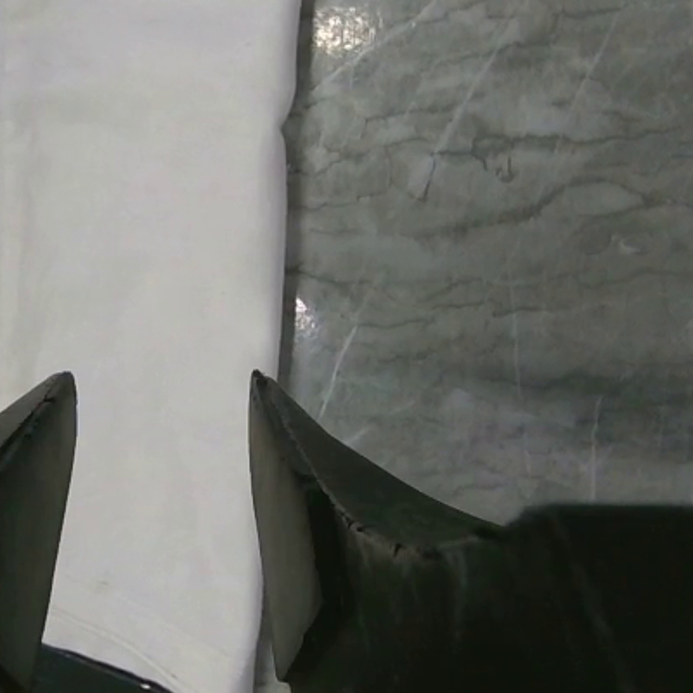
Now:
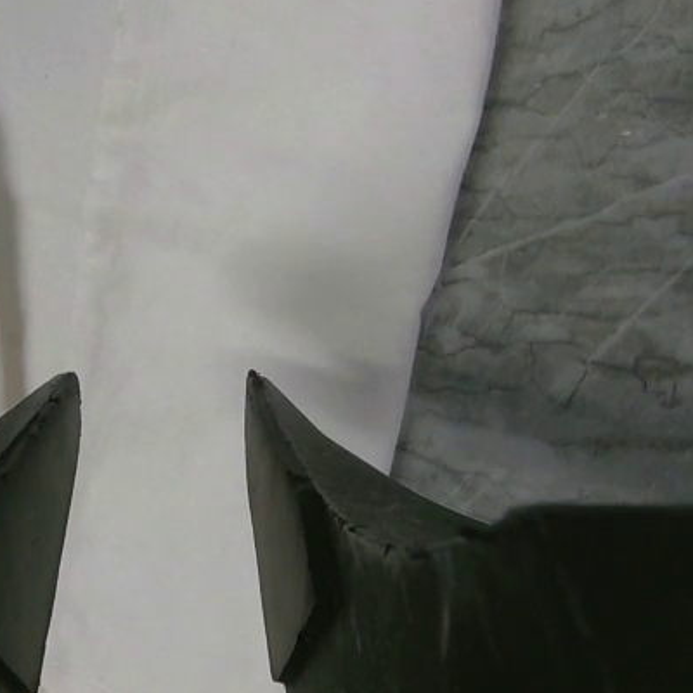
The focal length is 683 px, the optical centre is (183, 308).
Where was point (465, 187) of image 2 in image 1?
[307, 15]
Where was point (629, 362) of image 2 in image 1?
[468, 146]
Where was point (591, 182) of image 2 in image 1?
out of view
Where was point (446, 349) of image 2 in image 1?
[316, 167]
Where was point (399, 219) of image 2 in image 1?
[258, 53]
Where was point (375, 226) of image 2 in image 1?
[240, 65]
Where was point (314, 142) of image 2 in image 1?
[182, 1]
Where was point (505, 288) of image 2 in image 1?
[355, 99]
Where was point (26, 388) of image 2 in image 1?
out of view
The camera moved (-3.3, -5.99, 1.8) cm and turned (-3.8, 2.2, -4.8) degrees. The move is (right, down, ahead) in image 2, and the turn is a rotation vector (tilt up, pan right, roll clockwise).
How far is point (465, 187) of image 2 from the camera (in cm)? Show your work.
Same point in image 1: (307, 15)
Lens distortion: small
With the camera's turn undone = (307, 15) rotated by (3.8, -2.2, 4.8) degrees = (310, -27)
Disparity in y = -27 - 187 = -214 px
Pixels from centre = -27 - 308 = -335 px
Depth = (focal length * move down - pixels from centre * move ahead) / disparity = (683 * (-5.99) - (-335) * 1.8) / (-214) = (-4091.17 - (-603)) / (-214) = -3488.17 / (-214) = 16.3 cm
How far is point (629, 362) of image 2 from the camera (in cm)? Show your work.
Same point in image 1: (468, 146)
Lens distortion: small
With the camera's turn undone = (468, 146) rotated by (3.8, -2.2, 4.8) degrees = (457, 124)
Disparity in y = 124 - 362 = -238 px
Pixels from centre = 124 - 308 = -184 px
Depth = (focal length * move down - pixels from centre * move ahead) / disparity = (683 * (-5.99) - (-184) * 1.8) / (-238) = (-4091.17 - (-331.2)) / (-238) = -3759.97 / (-238) = 15.8 cm
